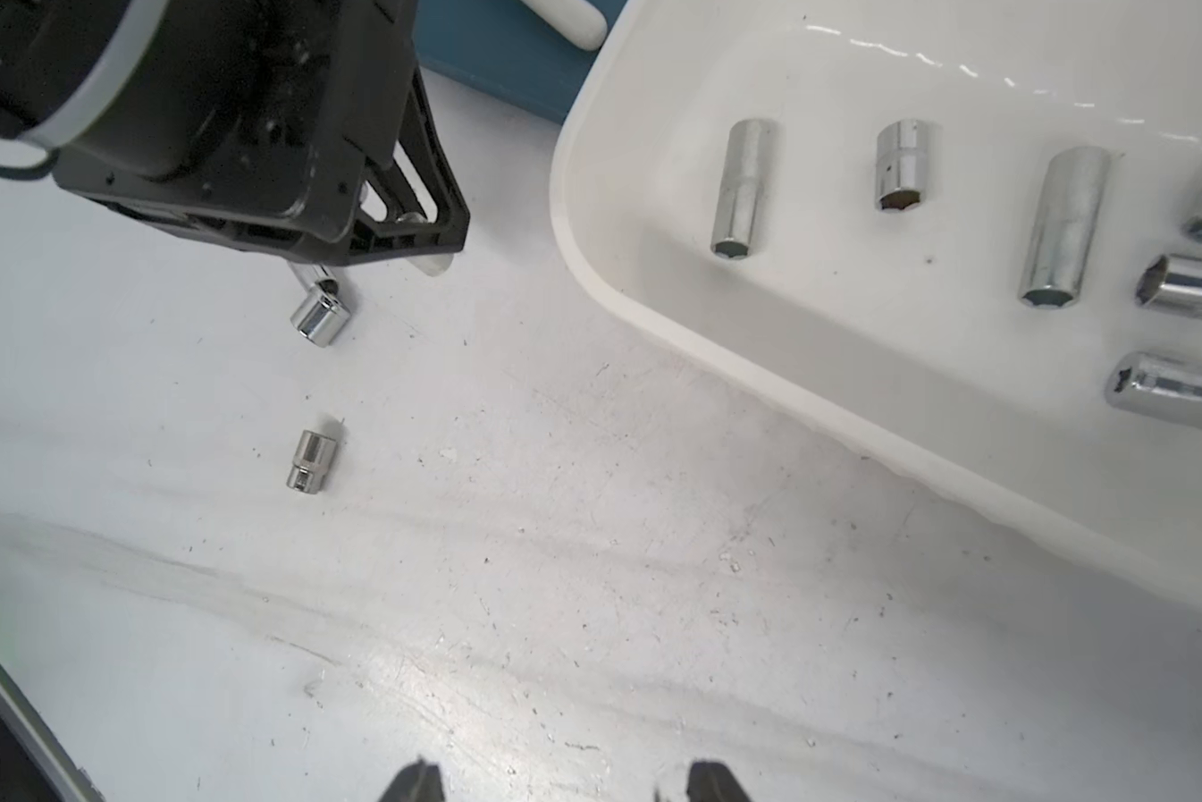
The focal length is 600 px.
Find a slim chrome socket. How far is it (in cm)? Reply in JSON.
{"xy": [1078, 175], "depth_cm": 20.8}
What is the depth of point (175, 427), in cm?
31.5
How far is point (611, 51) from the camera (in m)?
0.202
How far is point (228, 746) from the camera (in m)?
0.277
